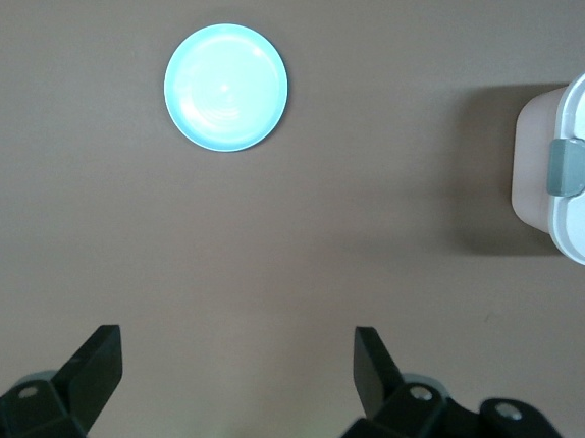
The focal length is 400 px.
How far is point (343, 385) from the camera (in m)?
0.66
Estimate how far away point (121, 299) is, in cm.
66.4
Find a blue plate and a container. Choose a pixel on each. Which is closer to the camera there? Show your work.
Blue plate: at (226, 87), depth ≈ 59.9 cm
Container: at (553, 178), depth ≈ 44.9 cm
Compare the depths: 44.9 < 59.9
Closer: container
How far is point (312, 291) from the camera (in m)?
0.64
